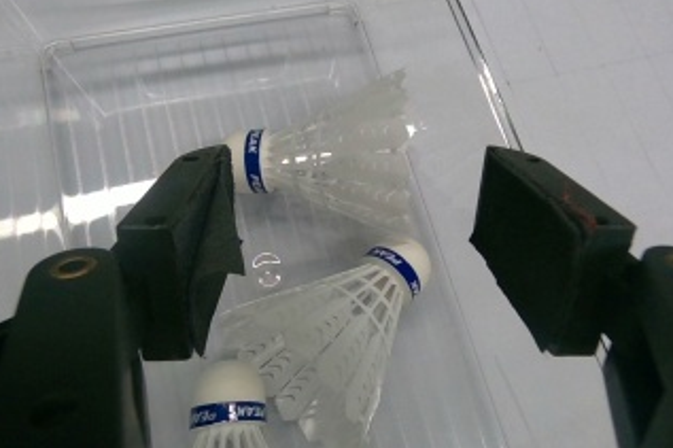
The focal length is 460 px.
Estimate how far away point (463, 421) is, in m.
0.190
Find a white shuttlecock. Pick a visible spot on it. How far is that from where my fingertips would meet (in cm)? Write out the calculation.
Where the fingertips would meet: pixel (354, 190), depth ~ 10.8 cm
White shuttlecock: pixel (228, 400), depth ~ 15.1 cm
Ahead = object depth - fingertip depth = 15.1 - 10.8 = 4.3 cm
Right of the fingertips ~ -3.9 cm
Down from the fingertips ~ 6.7 cm
Straight-line distance = sqrt(ahead**2 + right**2 + down**2) = sqrt(4.3**2 + (-3.9)**2 + 6.7**2) = 8.9 cm
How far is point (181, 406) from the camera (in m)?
0.176
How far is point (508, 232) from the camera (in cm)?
9.8
